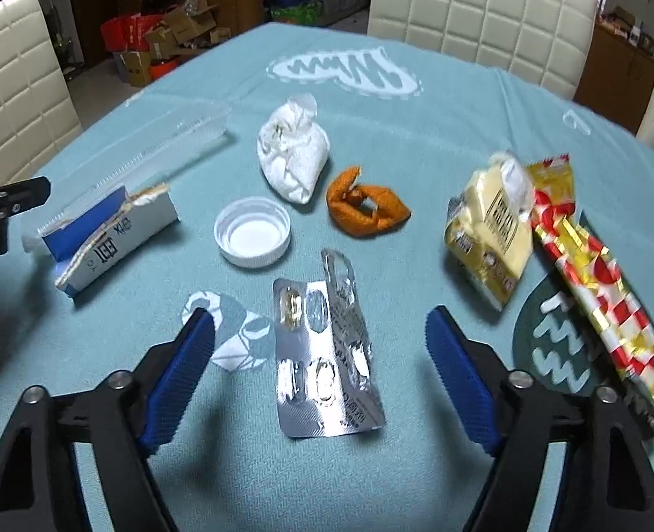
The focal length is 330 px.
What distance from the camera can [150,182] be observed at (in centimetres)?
20.3

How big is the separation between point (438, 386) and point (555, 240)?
11.4cm

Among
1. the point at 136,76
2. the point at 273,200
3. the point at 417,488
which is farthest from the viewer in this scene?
the point at 136,76

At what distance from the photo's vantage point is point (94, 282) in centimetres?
15.5

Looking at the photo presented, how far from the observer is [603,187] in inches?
9.00

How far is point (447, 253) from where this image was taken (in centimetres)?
17.8

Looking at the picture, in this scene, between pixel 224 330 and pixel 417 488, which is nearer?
pixel 417 488

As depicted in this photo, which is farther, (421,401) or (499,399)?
(421,401)

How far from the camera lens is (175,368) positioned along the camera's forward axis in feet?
0.267

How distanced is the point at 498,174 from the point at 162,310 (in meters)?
0.185

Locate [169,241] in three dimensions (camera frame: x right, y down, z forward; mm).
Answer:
(-90, -12, 175)

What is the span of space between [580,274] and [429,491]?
14.3cm

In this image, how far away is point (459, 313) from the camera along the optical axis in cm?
15.7

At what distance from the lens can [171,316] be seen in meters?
0.149

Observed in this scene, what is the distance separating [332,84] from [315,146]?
0.147 metres

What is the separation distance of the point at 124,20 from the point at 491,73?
2.514 meters

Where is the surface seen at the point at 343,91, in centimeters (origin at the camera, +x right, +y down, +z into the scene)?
(1.7, -16.6, 28.5)

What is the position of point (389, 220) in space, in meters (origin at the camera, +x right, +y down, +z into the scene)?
(0.034, -0.025, 0.179)

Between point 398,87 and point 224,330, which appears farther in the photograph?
point 398,87

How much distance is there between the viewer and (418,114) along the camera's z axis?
0.265 m

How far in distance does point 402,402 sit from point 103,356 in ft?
0.464

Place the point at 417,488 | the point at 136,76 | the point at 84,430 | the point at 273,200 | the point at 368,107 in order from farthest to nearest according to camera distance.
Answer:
the point at 136,76, the point at 368,107, the point at 273,200, the point at 417,488, the point at 84,430

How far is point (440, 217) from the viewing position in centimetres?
19.4
